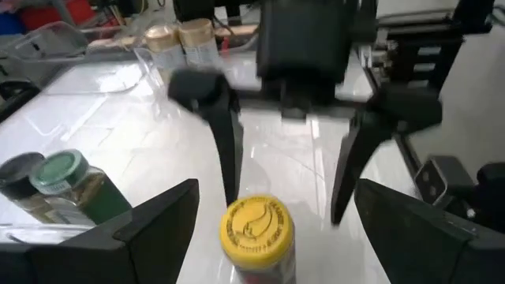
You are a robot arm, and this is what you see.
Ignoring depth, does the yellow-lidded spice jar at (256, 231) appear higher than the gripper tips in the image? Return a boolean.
False

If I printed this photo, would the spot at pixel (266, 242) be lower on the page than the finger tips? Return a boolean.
True

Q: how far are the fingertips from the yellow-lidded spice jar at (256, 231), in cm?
6.3 cm

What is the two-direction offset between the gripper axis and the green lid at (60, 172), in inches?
Left: 7.2 in / down: 1.7 in

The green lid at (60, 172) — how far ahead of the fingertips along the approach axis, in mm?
106 mm

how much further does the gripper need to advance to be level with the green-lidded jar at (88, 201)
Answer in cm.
11.5 cm

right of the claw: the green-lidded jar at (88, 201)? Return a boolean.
False

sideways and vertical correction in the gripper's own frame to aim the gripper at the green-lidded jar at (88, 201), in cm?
Left: 17.1 cm / down: 8.0 cm

